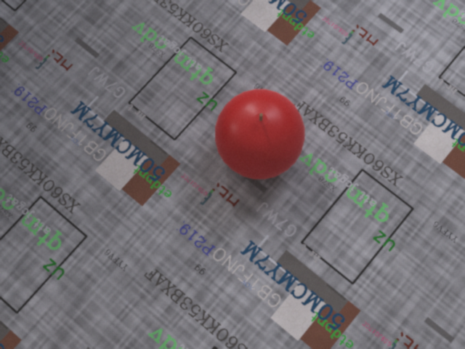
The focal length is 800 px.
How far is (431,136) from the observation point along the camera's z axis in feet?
2.218

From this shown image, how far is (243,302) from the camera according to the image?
637 millimetres

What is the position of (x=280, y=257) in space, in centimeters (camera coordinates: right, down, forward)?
(3.8, 6.7, 64.7)

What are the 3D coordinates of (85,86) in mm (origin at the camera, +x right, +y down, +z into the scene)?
(-127, -75, 692)

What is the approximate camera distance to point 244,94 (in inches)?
24.79

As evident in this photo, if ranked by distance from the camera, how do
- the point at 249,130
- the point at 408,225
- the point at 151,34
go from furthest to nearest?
the point at 151,34 → the point at 408,225 → the point at 249,130

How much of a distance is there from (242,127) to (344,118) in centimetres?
11.3

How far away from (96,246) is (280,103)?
188mm

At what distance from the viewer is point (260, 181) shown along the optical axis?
66.6 centimetres

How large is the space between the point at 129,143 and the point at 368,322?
244 mm

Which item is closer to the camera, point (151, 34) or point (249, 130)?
point (249, 130)

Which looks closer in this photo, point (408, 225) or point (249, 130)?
point (249, 130)

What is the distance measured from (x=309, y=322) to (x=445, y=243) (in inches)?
5.05

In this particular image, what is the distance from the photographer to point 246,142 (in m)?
0.611

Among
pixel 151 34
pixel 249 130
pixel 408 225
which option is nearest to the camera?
pixel 249 130

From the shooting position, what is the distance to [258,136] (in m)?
0.609

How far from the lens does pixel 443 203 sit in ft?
2.162

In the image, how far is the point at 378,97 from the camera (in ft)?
2.253

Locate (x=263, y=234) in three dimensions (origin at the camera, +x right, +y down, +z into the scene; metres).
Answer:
(0.025, 0.049, 0.653)

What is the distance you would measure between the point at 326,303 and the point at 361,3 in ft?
0.880

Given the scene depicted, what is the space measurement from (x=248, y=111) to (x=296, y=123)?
39mm

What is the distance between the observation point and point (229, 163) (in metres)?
0.630

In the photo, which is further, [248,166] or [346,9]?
[346,9]
